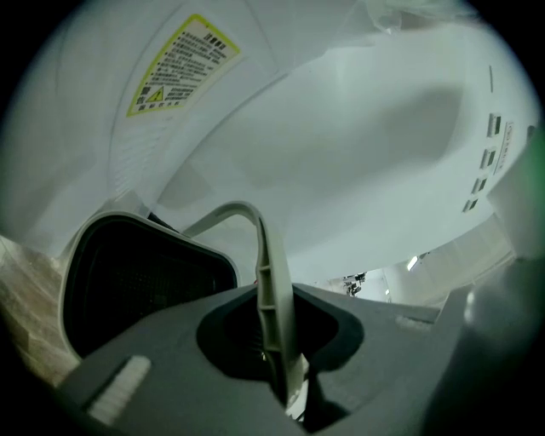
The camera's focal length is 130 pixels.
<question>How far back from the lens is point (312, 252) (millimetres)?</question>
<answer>511 mm</answer>
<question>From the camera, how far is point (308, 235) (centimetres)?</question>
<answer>42.9 cm</answer>
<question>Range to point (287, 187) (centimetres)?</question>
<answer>30.3 cm</answer>
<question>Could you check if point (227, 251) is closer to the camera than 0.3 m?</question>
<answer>No</answer>
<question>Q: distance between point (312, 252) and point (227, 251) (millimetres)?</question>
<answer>385 mm</answer>
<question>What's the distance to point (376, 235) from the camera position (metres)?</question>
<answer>0.403 m</answer>
